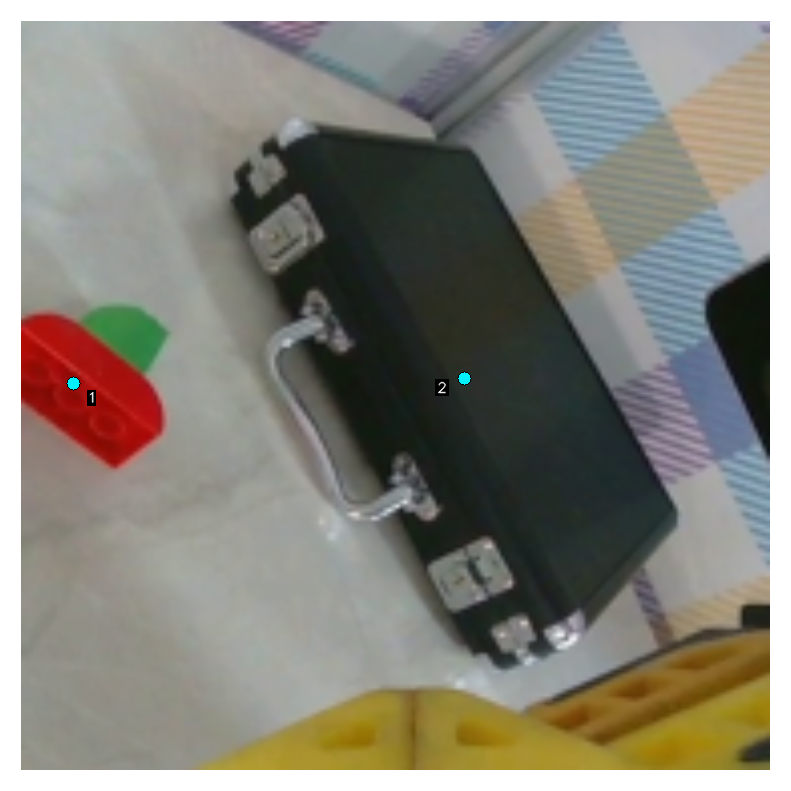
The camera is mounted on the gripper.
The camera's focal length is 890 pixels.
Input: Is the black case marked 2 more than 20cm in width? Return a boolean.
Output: true
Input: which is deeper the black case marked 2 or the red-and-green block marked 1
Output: the black case
